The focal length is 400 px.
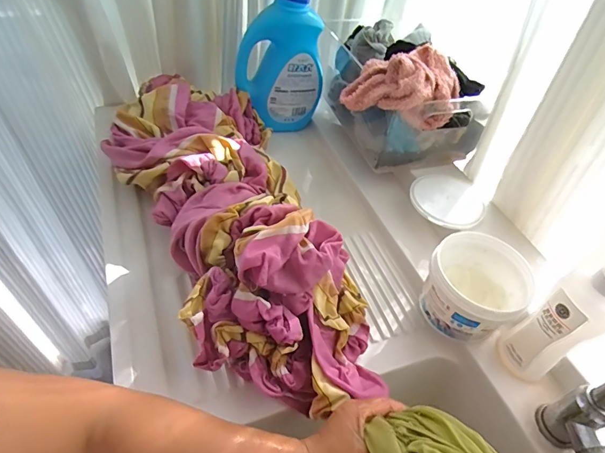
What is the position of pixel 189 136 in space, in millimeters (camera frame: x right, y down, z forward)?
(-178, -142, 624)

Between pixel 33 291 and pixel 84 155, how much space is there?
0.404 m

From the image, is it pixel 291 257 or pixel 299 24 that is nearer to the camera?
pixel 291 257

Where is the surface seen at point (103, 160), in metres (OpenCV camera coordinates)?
(-0.447, -0.148, 0.890)

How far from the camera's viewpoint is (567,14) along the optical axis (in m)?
0.512

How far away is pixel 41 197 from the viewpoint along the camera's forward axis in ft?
2.826

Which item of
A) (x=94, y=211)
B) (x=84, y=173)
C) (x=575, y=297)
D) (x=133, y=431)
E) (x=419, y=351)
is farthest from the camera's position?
(x=94, y=211)

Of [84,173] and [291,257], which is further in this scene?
[84,173]

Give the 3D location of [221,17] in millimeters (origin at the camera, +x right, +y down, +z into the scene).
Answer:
(-162, -418, 792)

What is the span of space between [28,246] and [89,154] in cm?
27.9

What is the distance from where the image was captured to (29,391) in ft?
0.885

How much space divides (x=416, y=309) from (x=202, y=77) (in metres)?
0.726

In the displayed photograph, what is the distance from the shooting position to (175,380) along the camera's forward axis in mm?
480

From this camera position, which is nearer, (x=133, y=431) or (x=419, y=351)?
(x=133, y=431)

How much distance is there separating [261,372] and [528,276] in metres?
0.360

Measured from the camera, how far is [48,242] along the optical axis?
0.957m

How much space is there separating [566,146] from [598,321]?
0.239 m

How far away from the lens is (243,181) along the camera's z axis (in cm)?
59.4

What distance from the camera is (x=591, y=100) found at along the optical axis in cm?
48.2

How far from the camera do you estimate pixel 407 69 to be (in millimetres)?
563

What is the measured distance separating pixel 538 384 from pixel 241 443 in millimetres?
383

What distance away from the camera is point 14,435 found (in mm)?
249

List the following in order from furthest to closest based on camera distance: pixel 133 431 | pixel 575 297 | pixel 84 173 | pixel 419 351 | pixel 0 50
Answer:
pixel 84 173 → pixel 0 50 → pixel 419 351 → pixel 575 297 → pixel 133 431
